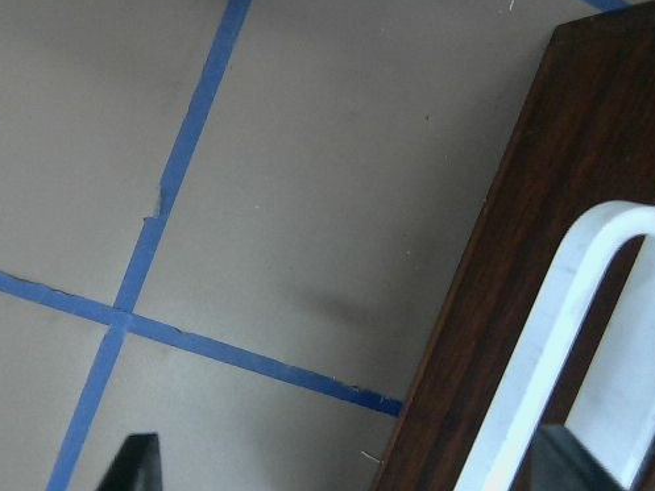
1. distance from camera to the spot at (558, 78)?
295 mm
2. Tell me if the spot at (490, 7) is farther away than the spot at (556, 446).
yep
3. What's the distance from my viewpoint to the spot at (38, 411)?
306 mm
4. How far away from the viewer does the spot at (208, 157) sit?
295 mm
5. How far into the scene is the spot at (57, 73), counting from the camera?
273 mm
